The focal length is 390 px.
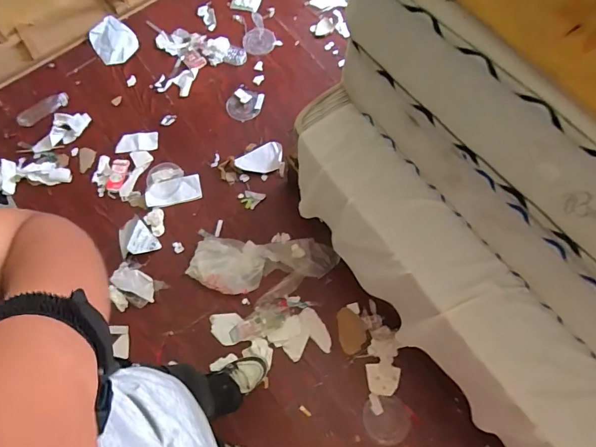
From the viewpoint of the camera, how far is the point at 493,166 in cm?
77.4

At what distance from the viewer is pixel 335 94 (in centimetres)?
109.0

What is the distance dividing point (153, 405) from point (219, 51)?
1.544 meters

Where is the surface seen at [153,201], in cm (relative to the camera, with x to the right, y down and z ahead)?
(-53.7, -8.3, 141.2)

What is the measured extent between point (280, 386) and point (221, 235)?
54.7cm

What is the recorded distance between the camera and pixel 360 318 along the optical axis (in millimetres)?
1330

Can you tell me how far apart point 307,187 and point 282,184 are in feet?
0.800

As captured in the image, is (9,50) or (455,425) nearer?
(455,425)

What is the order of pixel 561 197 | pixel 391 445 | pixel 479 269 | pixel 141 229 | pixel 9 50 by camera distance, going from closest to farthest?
pixel 561 197 < pixel 479 269 < pixel 391 445 < pixel 141 229 < pixel 9 50

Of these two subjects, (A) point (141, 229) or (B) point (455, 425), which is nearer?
(B) point (455, 425)

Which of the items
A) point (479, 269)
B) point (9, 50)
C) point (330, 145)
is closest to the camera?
point (479, 269)

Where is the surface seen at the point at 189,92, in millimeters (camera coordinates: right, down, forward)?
(-450, -540, 1584)

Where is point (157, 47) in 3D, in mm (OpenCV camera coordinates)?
(-593, -743, 1611)

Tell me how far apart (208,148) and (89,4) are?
0.916 metres

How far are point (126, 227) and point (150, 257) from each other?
136mm

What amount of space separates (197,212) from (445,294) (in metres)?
0.885

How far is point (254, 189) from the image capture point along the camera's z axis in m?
1.468

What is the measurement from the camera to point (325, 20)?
1.736 m

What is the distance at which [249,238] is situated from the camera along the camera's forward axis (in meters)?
1.398

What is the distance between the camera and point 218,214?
1.438 meters

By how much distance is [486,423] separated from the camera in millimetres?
1089

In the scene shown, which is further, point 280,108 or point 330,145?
point 280,108

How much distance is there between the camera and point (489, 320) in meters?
0.907
